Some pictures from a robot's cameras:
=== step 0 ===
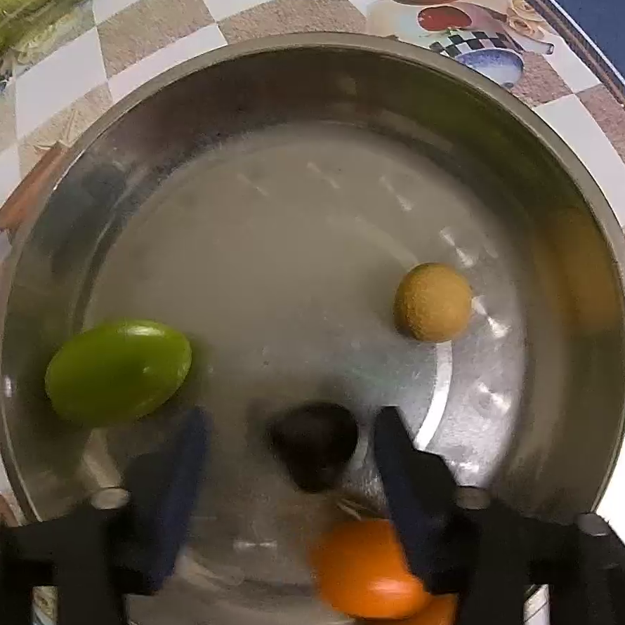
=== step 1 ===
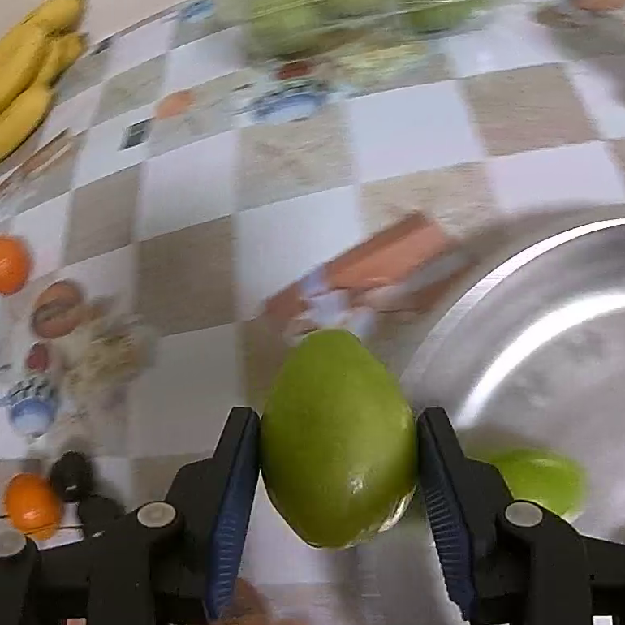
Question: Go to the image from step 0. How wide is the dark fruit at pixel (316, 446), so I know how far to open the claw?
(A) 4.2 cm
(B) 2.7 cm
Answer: B

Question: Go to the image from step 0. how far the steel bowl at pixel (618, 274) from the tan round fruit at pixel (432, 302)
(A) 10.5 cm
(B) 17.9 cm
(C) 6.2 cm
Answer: C

